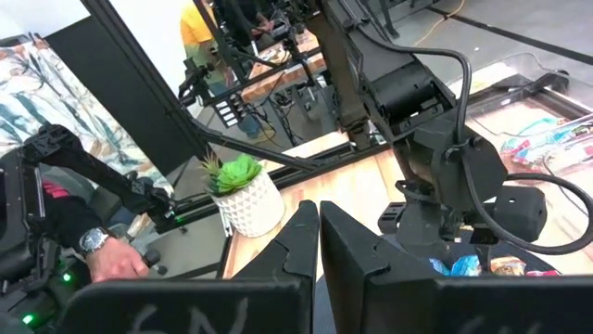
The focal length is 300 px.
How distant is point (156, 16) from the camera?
3274mm

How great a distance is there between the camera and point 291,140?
6.321ft

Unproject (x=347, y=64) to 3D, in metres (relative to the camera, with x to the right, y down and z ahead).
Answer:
(0.101, -0.188, 0.569)

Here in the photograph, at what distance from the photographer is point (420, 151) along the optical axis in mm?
286

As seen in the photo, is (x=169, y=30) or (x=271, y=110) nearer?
(x=271, y=110)

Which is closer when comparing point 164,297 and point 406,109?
point 164,297

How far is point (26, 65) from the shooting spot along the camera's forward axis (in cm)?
236.8

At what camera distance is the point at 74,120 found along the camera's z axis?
2632 millimetres

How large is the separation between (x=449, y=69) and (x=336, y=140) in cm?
230.5

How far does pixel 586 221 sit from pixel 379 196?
0.30 metres

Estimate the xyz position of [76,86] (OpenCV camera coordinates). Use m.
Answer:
(-2.005, -0.710, 2.749)

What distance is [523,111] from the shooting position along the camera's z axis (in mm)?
615

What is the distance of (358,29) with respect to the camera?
351 mm

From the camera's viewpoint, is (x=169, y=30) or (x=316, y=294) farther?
(x=169, y=30)

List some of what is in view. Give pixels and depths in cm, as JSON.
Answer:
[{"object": "plant", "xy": [243, 194], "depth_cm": 62.0}]

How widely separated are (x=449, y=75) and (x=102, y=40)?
3137 mm

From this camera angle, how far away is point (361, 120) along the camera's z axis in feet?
2.26
